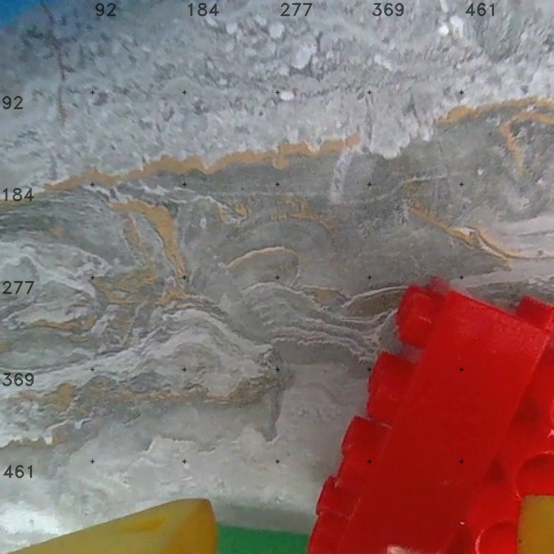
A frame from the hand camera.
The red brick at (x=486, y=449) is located 1.0 inches from the end effector's fingertips.
